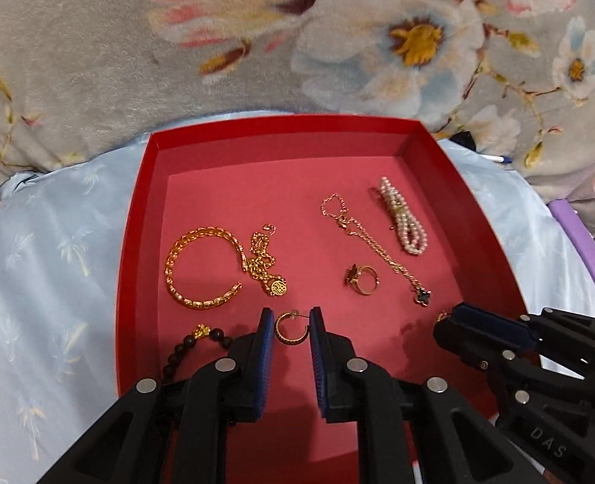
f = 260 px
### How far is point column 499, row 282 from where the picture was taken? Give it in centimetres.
Around 15.0 centimetres.

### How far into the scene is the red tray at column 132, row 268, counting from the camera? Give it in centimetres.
Around 12.7 centimetres.

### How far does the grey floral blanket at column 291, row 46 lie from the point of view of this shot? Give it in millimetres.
Around 204 millimetres.

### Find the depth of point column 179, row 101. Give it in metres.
Around 0.238 metres.

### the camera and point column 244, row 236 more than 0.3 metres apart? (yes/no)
No.

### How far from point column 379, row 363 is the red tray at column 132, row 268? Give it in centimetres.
Around 16.1 centimetres.

